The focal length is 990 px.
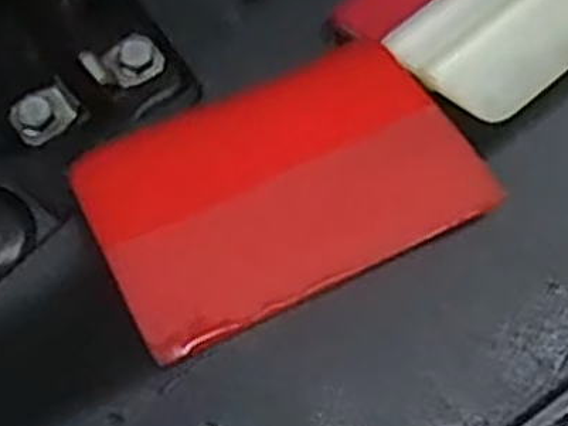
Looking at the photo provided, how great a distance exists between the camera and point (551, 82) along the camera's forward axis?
289 mm

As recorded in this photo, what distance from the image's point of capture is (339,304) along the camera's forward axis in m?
0.259

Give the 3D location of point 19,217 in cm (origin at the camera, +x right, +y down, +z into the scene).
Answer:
(-7.4, 0.1, 28.6)

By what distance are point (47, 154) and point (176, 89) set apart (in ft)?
0.145

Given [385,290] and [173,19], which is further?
[173,19]

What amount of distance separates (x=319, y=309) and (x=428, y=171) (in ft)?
0.164

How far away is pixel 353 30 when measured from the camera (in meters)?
0.313

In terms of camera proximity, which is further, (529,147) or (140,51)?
(140,51)

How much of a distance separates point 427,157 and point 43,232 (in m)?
0.110

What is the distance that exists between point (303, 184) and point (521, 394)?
8.2 cm

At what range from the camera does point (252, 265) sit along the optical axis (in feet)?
0.866

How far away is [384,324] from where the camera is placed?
259 millimetres

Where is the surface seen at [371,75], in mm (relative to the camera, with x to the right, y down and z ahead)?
(27, -42, 298)

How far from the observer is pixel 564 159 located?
0.921 feet

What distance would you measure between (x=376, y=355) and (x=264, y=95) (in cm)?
9.3

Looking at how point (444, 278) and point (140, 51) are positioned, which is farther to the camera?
point (140, 51)

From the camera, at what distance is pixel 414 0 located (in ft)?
1.042

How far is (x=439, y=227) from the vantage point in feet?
0.871

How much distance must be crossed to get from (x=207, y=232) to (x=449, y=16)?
0.336ft

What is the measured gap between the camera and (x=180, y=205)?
280mm

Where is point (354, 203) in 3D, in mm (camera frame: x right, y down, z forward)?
(20, -3, 273)
